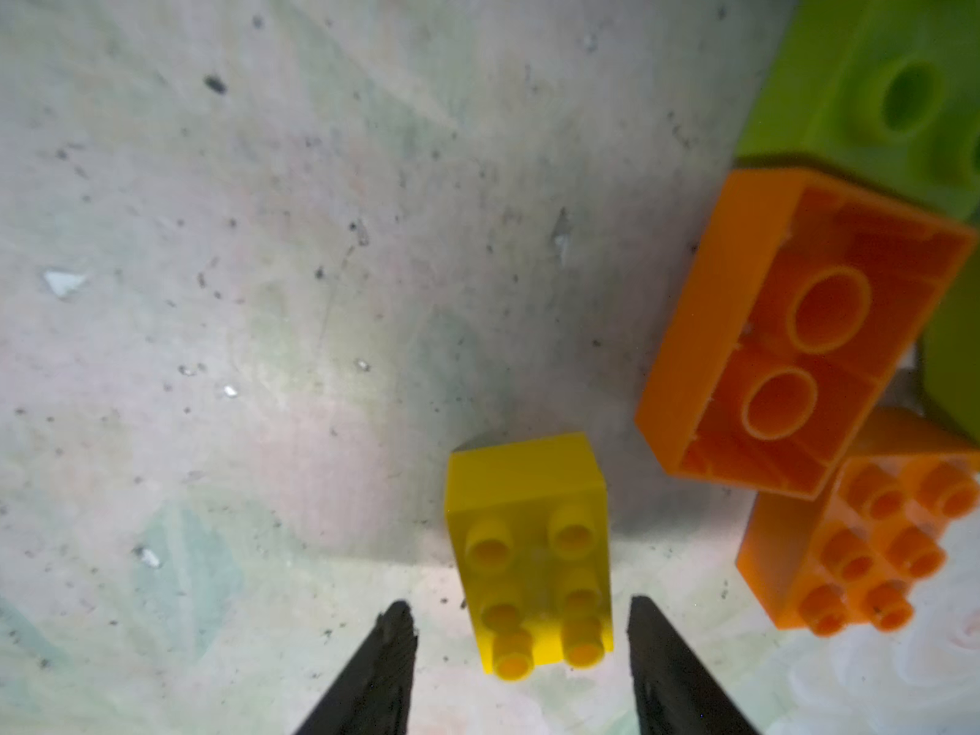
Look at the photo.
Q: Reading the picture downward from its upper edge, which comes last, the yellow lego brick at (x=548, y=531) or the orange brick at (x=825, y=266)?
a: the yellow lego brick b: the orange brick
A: a
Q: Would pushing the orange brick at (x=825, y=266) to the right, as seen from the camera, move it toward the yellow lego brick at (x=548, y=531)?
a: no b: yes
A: a
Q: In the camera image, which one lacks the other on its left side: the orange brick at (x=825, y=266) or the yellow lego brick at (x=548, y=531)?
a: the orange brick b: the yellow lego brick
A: b
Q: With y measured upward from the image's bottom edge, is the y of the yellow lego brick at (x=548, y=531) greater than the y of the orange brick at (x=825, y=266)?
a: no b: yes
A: a
